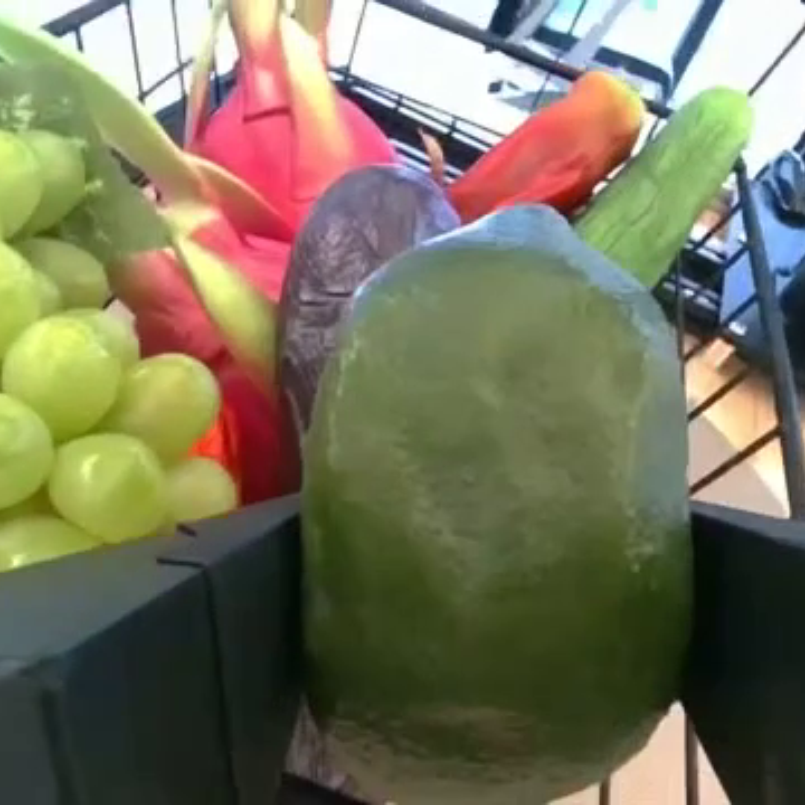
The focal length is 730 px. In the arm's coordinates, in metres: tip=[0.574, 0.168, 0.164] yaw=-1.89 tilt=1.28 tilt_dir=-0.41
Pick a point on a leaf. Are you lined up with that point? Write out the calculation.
Leaf: pixel (16, 97)
Going straight down, the gripper lands at: (480, 536)
Error right in the picture ≈ -0.100 m
Error up in the picture ≈ 0.077 m
Picture right, in the arm's axes = (cos(yaw), sin(yaw)) = (cos(-1.89), sin(-1.89)) = (-0.314, -0.949)
Picture up, in the arm's axes = (-sin(yaw), cos(yaw)) = (0.949, -0.314)
Move = error right × picture right + error up × picture up = -0.100 × (-0.314, -0.949) + 0.077 × (0.949, -0.314) = (0.104, 0.071) m
New position = tip + move = (0.574, 0.168) + (0.104, 0.071) = (0.678, 0.239) m
Length of the move = √(0.104² + 0.071²) = 0.126 m
Lined up (within 0.02 m)? 0.126 ≥ 0.02, so no
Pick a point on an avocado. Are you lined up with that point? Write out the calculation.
Avocado: pixel (499, 499)
Going straight down, the gripper lands at: (480, 536)
Error right in the picture ≈ -0.009 m, ignoring height (the point only appears right of the landing spot because of the viewpoint)
Error up in the picture ≈ -0.019 m, ignoring height (the point only appears above the landing spot because of the viewpoint)
Picture right, in the arm's axes = (cos(yaw), sin(yaw)) = (cos(-1.89), sin(-1.89)) = (-0.314, -0.949)
Picture up, in the arm's axes = (-sin(yaw), cos(yaw)) = (0.949, -0.314)
Move = error right × picture right + error up × picture up = -0.009 × (-0.314, -0.949) + (-0.019) × (0.949, -0.314) = (-0.015, 0.015) m
New position = tip + move = (0.574, 0.168) + (-0.015, 0.015) = (0.559, 0.183) m
Length of the move = √((-0.015)² + 0.015²) = 0.021 m
Lined up (within 0.02 m)? 0.021 ≥ 0.02, so no
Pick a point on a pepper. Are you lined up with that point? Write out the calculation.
Pepper: pixel (548, 166)
Going straight down, the gripper lands at: (480, 536)
Error right in the picture ≈ 0.035 m
Error up in the picture ≈ 0.177 m
Picture right, in the arm's axes = (cos(yaw), sin(yaw)) = (cos(-1.89), sin(-1.89)) = (-0.314, -0.949)
Picture up, in the arm's axes = (-sin(yaw), cos(yaw)) = (0.949, -0.314)
Move = error right × picture right + error up × picture up = 0.035 × (-0.314, -0.949) + 0.177 × (0.949, -0.314) = (0.157, -0.089) m
New position = tip + move = (0.574, 0.168) + (0.157, -0.089) = (0.731, 0.079) m
Length of the move = √(0.157² + (-0.089)²) = 0.180 m
Lined up (within 0.02 m)? 0.180 ≥ 0.02, so no
